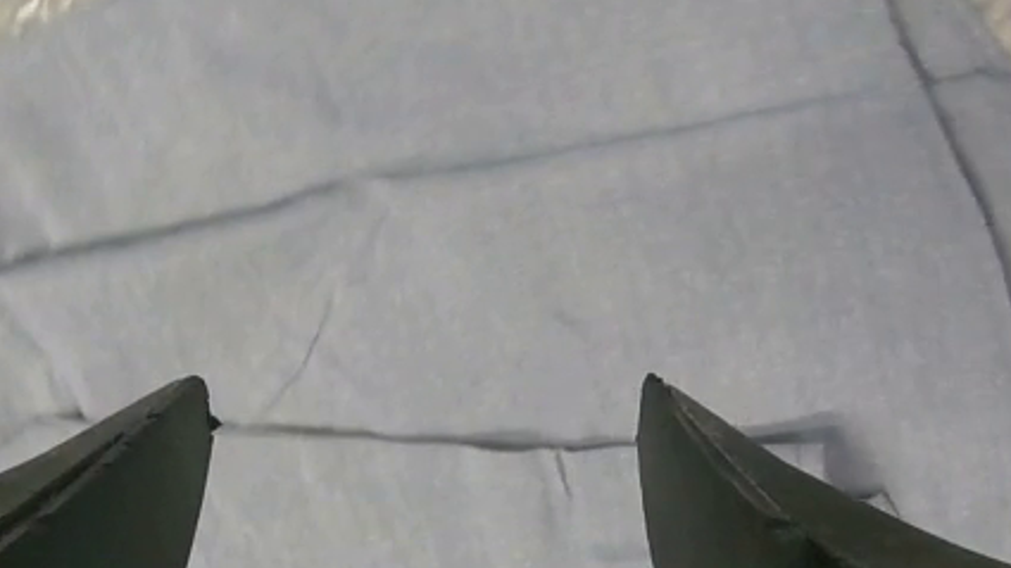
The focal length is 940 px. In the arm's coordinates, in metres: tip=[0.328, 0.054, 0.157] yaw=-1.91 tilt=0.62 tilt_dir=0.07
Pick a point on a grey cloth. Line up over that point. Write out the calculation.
Grey cloth: pixel (588, 91)
Going straight down, the gripper lands at: (571, 204)
Offset right in the picture ≈ 0.003 m
Offset up in the picture ≈ 0.034 m
Picture right, in the arm's axes = (cos(yaw), sin(yaw)) = (cos(-1.91), sin(-1.91)) = (-0.333, -0.943)
Picture up, in the arm's axes = (-sin(yaw), cos(yaw)) = (0.943, -0.333)
Move = offset right × picture right + offset up × picture up = 0.003 × (-0.333, -0.943) + 0.034 × (0.943, -0.333) = (0.031, -0.014) m
New position = tip + move = (0.328, 0.054) + (0.031, -0.014) = (0.359, 0.040) m
Length of the move = √(0.031² + (-0.014)²) = 0.034 m
Already lined up (within 0.02 m)? 0.034 ≥ 0.02, so no
